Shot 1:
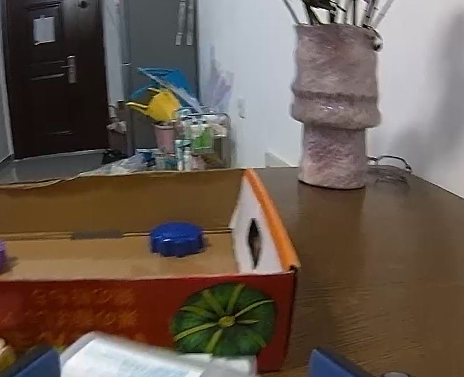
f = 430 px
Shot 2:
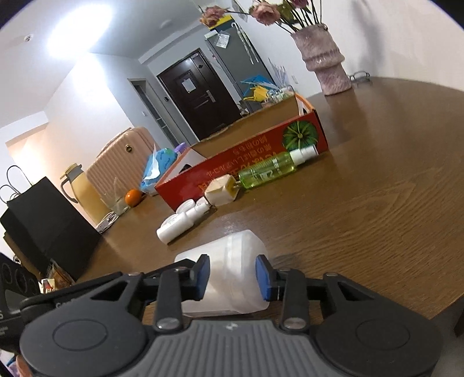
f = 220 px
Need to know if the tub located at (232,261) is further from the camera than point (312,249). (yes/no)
No.

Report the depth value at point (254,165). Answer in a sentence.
The distance from the camera to point (254,165) is 34 cm.

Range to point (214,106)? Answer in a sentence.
By my estimate, point (214,106) is 457 cm from the camera.

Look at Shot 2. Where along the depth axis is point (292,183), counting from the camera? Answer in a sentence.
The camera sees point (292,183) at a depth of 30 cm.

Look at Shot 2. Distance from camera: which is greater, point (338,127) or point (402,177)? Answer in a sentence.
Between point (338,127) and point (402,177), the more distant from the lens is point (338,127).

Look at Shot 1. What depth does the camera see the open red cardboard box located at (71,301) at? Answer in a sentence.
Looking through the camera, the open red cardboard box located at (71,301) is about 22 cm away.

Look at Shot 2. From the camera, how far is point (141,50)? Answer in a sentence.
The z-distance from the camera to point (141,50) is 328 cm.

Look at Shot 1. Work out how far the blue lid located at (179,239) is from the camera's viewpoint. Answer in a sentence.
From the lens, the blue lid located at (179,239) is about 40 cm away.

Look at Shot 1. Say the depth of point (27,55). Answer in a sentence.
By my estimate, point (27,55) is 433 cm from the camera.

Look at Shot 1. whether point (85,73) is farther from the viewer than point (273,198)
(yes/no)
Yes.

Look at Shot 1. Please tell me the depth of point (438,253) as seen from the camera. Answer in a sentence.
Point (438,253) sits 41 cm from the camera.

